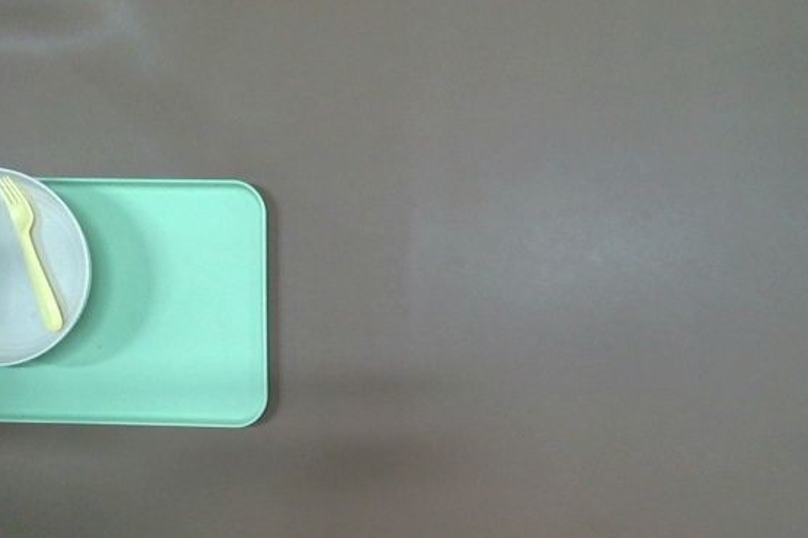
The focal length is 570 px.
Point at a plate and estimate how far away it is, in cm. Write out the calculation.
Location: (9, 298)
Opposite edges: (39, 182), (39, 356)
Apparent size = 356 - 182 = 174 px
Real size ~ 18.7 cm
Depth = focal length * real size / apparent size = 570 * 18.7 / 174 = 61.3 cm
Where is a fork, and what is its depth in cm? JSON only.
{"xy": [34, 260], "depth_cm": 60.9}
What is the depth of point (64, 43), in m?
0.598
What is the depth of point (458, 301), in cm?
61.1
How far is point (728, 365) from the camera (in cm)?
60.9
